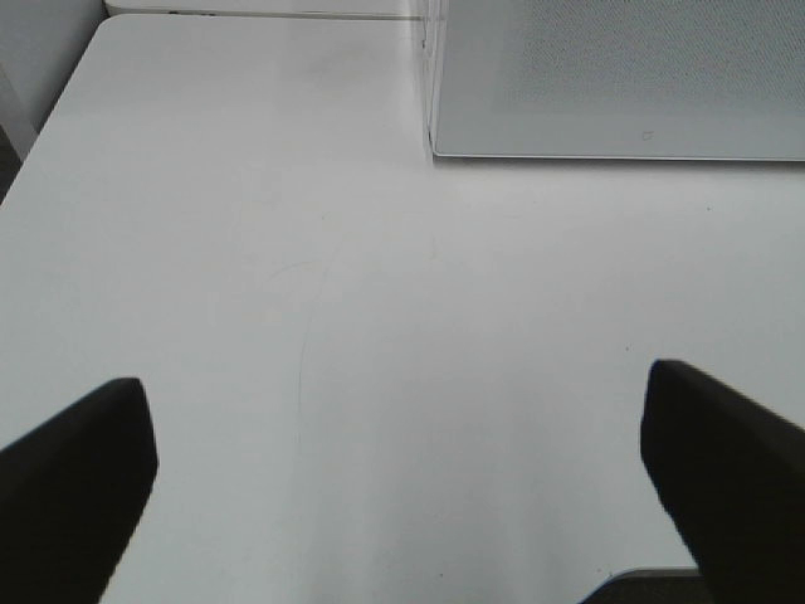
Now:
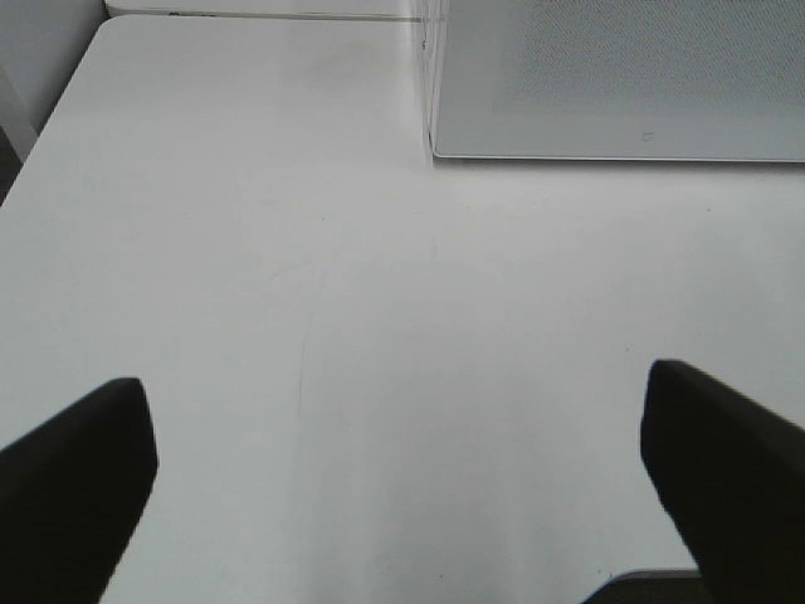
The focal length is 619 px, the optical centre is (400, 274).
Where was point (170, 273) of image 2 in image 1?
[170, 273]
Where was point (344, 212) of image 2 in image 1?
[343, 211]
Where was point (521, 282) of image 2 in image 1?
[521, 281]
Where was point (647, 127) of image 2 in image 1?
[647, 126]
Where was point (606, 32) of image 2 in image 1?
[606, 31]
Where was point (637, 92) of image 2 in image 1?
[637, 91]
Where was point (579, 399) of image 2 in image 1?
[579, 398]
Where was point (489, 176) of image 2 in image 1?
[489, 175]
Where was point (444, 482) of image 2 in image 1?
[444, 482]
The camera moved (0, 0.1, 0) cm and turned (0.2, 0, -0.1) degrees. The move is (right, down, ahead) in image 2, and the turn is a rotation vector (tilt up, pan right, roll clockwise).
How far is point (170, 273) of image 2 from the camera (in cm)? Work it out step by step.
Same point in image 1: (170, 273)
Lens distortion: small
Corrected for the turn = (170, 273) rotated by (-0.2, 0, 0.1) degrees = (170, 275)
Shift in y = 275 - 273 = 2 px, too small to triangulate
Depth by eye ≈ 43.8 cm
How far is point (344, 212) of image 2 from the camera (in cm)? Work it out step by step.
Same point in image 1: (343, 211)
Lens distortion: small
Corrected for the turn = (343, 211) rotated by (-0.2, 0, 0.1) degrees = (343, 213)
Shift in x = 343 - 344 = -1 px, too small to triangulate
Depth by eye ≈ 48.1 cm
